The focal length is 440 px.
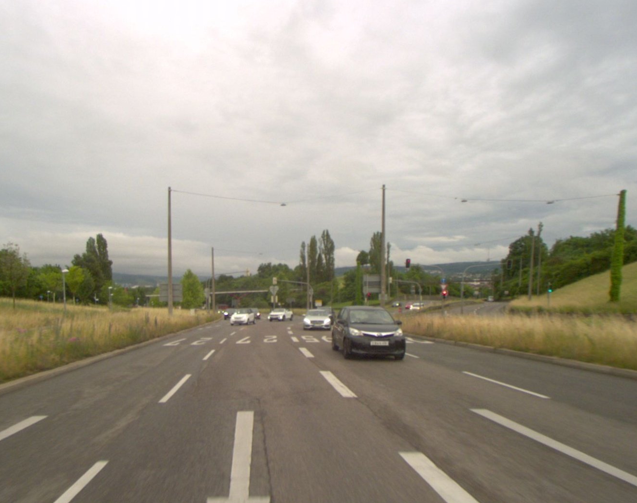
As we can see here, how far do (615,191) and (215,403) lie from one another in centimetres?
4696

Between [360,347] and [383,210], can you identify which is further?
[383,210]

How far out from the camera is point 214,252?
66558mm

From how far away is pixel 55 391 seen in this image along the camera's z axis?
8.27 metres

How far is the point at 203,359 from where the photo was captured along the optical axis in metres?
13.6

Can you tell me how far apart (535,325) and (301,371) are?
29.1 ft

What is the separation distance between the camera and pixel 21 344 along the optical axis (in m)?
10.3

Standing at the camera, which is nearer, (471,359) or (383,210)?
(471,359)

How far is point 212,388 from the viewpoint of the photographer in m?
8.61

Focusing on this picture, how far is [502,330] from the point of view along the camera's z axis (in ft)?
57.8

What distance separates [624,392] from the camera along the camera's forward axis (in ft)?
29.9

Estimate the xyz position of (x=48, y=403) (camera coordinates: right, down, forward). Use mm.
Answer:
(-4984, 2747, 7144)

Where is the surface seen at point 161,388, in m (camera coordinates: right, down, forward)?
(-3.39, 2.90, 8.71)

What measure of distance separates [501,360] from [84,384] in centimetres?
1168

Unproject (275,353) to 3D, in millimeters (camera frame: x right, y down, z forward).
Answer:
(-1550, 3468, 14570)

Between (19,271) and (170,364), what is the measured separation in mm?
26940

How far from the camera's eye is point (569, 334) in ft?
47.9

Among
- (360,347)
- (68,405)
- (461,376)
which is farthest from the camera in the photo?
(360,347)

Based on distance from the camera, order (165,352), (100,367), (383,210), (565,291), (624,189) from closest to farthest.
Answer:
(100,367), (165,352), (383,210), (624,189), (565,291)

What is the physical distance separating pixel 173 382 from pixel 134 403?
200cm

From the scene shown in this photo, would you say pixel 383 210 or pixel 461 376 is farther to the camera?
pixel 383 210

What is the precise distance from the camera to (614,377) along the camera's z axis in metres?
10.8

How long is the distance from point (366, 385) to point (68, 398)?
592cm
